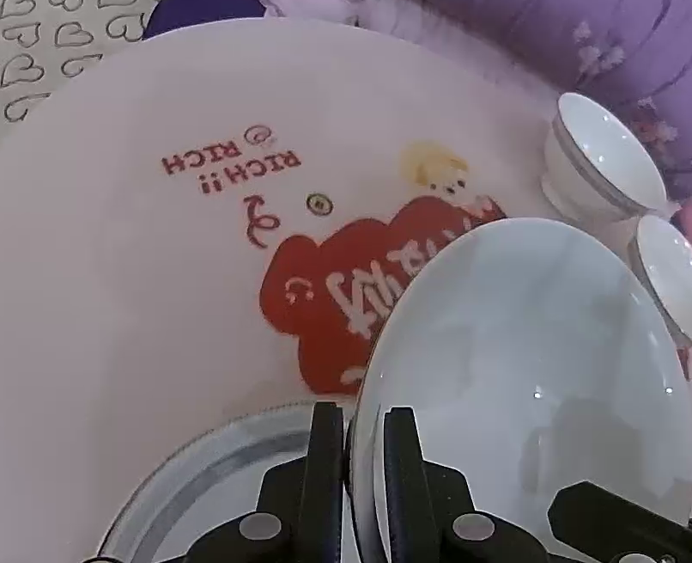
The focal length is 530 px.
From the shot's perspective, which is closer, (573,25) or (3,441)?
(3,441)

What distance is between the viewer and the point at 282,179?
1.188 feet

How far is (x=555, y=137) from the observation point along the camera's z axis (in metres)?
0.418

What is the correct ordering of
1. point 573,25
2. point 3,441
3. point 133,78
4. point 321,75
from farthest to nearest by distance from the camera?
point 573,25 > point 321,75 > point 133,78 > point 3,441

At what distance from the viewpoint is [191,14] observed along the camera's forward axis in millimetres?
652

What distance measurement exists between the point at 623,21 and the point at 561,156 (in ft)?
0.964

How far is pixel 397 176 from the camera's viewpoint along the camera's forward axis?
1.343 ft

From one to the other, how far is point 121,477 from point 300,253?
171mm

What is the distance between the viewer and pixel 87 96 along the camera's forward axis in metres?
0.334

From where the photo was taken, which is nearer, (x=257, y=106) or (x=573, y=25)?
(x=257, y=106)

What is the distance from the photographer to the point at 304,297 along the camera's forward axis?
1.049ft

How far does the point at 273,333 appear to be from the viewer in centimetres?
29.9

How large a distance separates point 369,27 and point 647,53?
0.362m

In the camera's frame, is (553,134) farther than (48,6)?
No

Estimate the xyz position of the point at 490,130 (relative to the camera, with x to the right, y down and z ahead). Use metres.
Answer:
(0.138, -0.145, 0.500)

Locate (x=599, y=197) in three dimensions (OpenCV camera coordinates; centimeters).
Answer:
(20.9, -6.9, 41.5)

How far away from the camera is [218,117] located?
1.218ft

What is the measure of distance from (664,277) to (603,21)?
1.108 ft

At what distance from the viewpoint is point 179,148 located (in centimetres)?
34.2

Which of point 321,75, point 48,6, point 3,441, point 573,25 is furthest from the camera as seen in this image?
point 48,6

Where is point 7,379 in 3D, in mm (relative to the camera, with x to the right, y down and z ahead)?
(-164, 47, 225)

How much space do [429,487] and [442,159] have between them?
0.382 m

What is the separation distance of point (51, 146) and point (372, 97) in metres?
0.266
